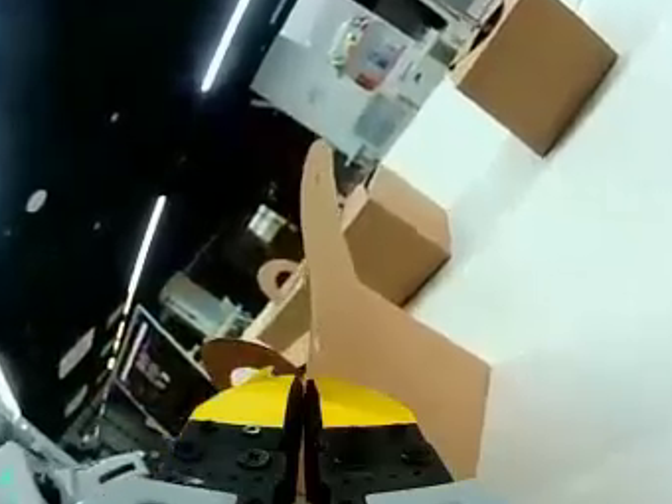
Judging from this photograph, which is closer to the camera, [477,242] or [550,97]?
[550,97]

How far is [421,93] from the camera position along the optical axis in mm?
3045

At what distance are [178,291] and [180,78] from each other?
3.208 meters

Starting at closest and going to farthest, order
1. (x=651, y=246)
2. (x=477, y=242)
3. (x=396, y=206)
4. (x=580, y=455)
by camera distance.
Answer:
(x=580, y=455) → (x=651, y=246) → (x=477, y=242) → (x=396, y=206)

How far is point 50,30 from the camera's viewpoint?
173.1 cm

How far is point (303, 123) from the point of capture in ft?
18.170

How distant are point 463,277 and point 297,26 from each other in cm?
433.2

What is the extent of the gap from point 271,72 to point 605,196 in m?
5.686

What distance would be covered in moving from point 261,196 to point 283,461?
5.644 meters

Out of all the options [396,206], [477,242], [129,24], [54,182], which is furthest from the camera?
[54,182]

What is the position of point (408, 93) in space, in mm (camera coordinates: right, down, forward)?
(582, -1216, 3065)

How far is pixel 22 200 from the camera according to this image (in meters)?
2.570

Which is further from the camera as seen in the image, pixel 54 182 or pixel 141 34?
pixel 54 182

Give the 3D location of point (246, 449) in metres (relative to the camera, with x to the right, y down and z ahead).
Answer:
(-0.017, 0.041, 0.078)

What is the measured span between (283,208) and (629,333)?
557.9 cm

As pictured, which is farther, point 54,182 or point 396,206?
point 54,182

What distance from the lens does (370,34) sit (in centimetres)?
366.9

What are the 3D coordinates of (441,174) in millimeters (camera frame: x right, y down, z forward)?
(132, -92, 499)

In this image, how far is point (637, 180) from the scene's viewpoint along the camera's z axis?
0.160 metres

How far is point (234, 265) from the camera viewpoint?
18.651 feet

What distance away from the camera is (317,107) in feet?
17.597

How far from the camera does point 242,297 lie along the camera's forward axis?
5.808 meters

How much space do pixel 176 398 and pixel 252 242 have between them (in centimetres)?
495.6
